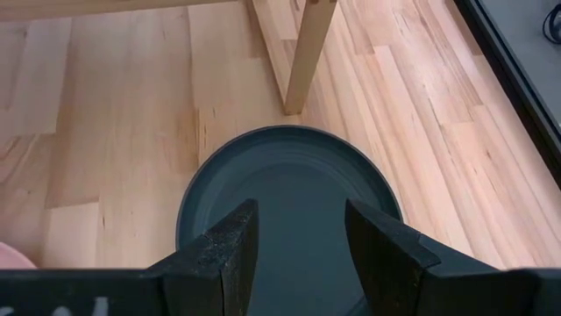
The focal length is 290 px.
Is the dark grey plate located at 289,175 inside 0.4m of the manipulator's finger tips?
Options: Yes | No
Yes
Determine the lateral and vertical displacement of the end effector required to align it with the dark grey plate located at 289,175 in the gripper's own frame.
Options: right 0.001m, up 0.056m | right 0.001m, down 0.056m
right 0.001m, down 0.056m
